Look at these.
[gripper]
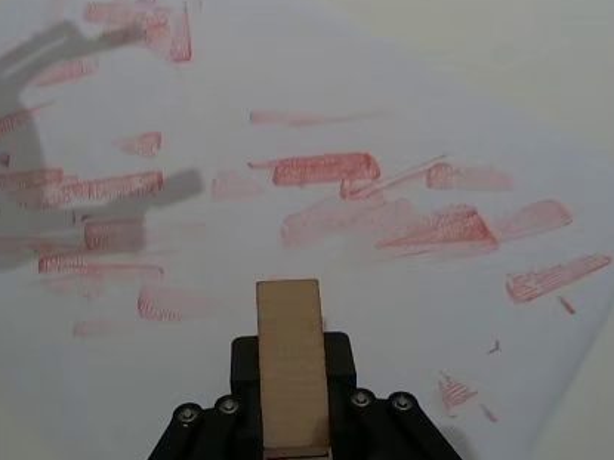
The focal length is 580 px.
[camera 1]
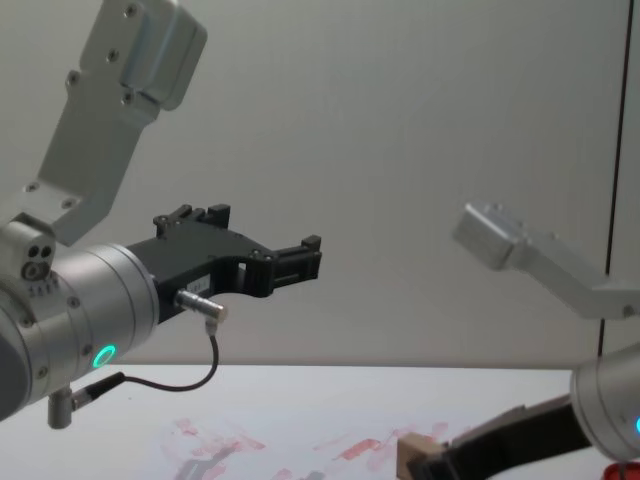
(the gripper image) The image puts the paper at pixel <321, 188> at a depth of 9 in.
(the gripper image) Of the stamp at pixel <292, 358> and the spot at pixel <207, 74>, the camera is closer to the stamp at pixel <292, 358>.
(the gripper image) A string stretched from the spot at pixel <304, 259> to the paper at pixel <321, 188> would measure 1 in.
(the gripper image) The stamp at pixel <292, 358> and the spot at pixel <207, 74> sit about 6 in from each other.
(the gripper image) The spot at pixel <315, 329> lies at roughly 6 in from the camera.
